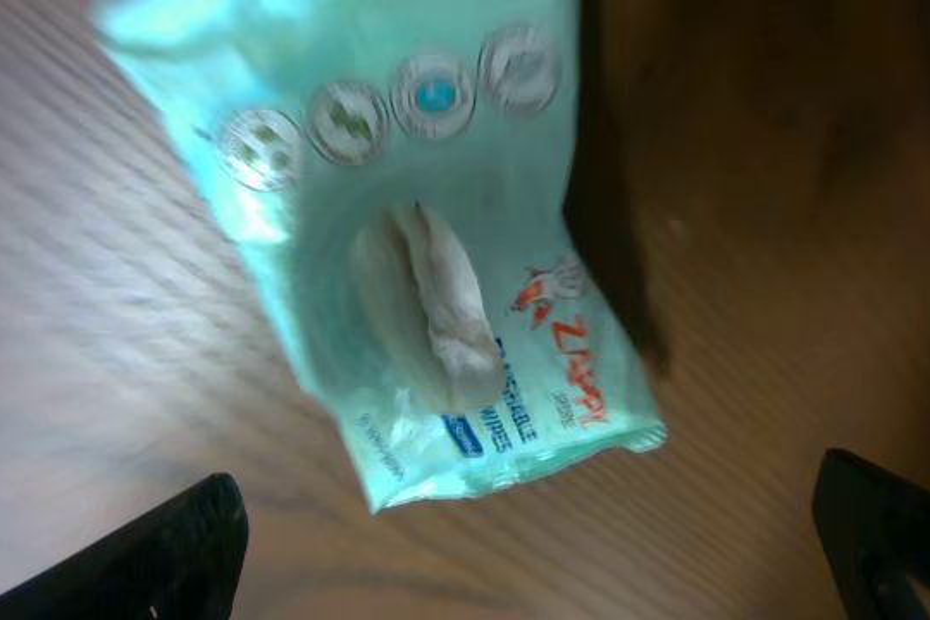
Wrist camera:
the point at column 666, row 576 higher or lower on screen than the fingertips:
lower
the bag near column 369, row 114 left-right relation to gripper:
left
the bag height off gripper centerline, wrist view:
up: 6 cm
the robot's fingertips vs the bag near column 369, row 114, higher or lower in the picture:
lower
